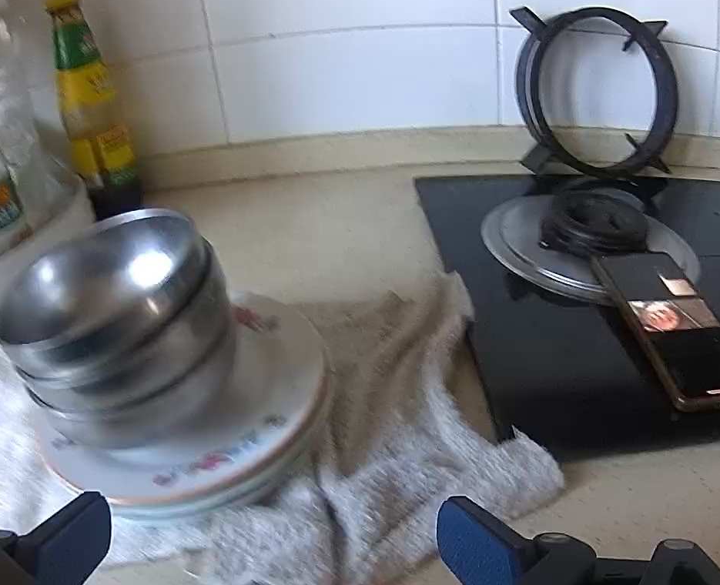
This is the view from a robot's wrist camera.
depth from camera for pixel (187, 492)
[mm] 245 mm
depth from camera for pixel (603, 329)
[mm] 377 mm
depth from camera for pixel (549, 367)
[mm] 348 mm
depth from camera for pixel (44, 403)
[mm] 232 mm
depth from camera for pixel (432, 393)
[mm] 318 mm
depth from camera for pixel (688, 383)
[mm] 312 mm
